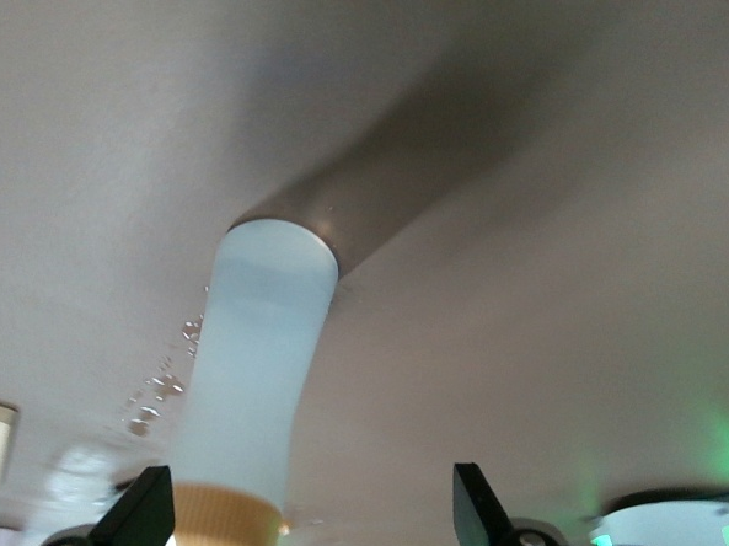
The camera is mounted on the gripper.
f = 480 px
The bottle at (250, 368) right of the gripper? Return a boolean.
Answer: False
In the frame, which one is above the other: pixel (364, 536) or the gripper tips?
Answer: The gripper tips
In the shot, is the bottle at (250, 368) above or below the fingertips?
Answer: Above
